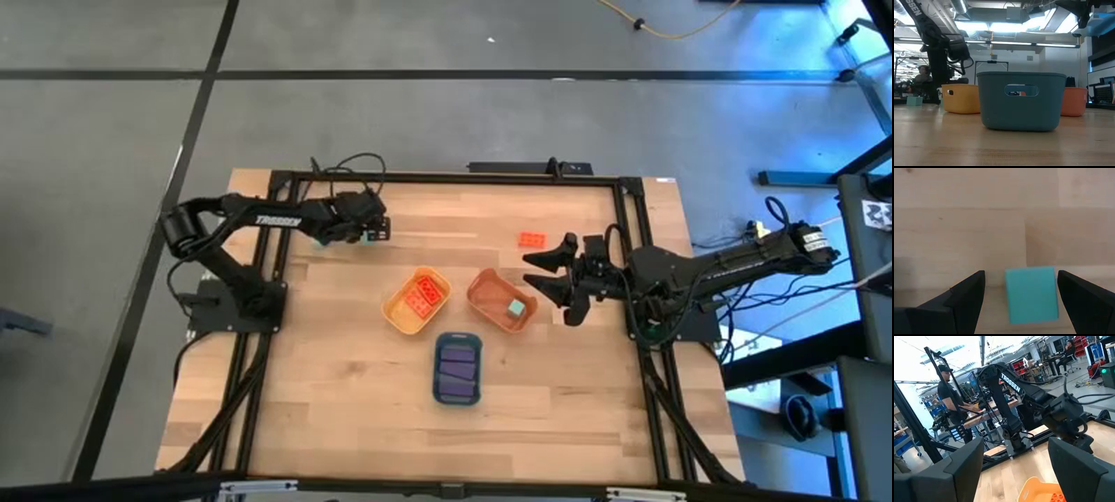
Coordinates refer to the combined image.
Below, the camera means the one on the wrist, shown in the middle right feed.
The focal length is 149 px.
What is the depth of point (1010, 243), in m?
0.136
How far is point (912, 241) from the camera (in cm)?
12.6
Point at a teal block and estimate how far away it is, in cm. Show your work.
Position in the image: (1032, 295)
Edge pixels: (1030, 267), (1034, 323)
Size in pixels = sqrt((1034 - 1030)**2 + (323 - 267)**2) = 56 px
Real size ~ 3.7 cm
Depth = focal length * real size / size in pixels = 149 * 3.7 / 56 = 9.8 cm
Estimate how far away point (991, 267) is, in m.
0.132
